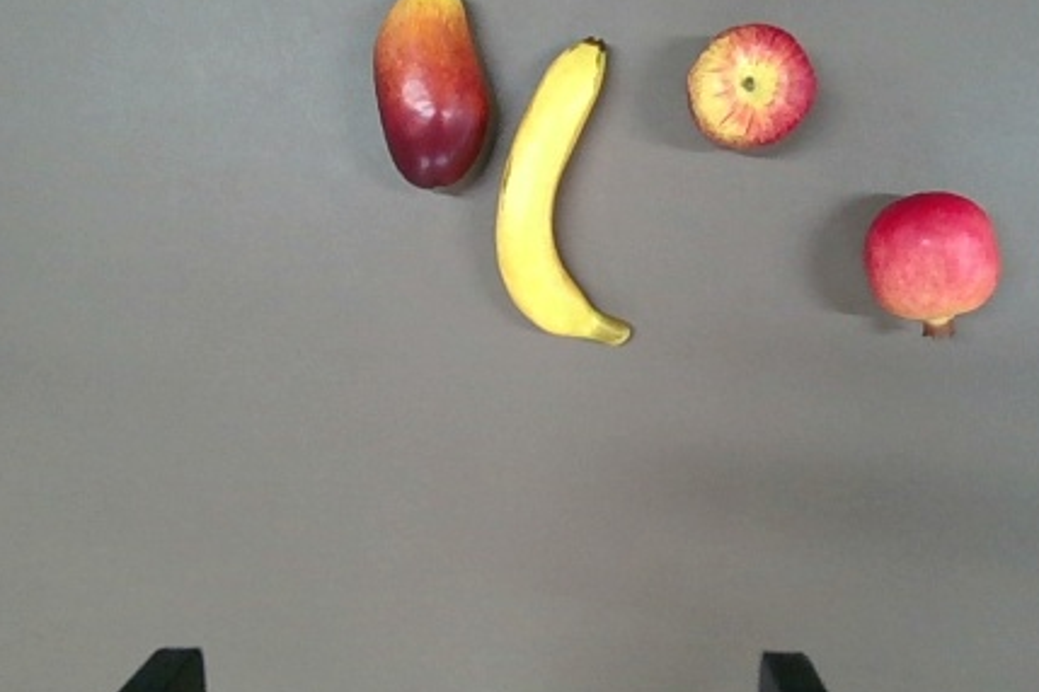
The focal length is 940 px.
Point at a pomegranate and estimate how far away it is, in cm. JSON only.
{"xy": [931, 260], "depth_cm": 53.2}
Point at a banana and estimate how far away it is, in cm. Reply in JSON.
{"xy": [538, 204], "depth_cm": 57.9}
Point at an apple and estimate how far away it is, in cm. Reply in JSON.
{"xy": [752, 90], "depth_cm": 53.1}
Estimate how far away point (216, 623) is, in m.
0.686
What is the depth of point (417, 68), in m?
0.554
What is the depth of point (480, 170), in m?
0.616
